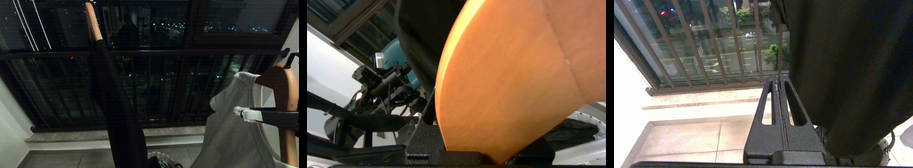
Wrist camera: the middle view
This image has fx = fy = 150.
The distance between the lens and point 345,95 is 1.38 meters.
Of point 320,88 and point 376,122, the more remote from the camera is point 320,88.
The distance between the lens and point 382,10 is 1.30 meters.
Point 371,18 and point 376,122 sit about 1.30 meters from each other.
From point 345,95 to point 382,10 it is 0.84 meters.
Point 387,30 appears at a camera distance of 1.38 meters.
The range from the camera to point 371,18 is 1.29 meters.
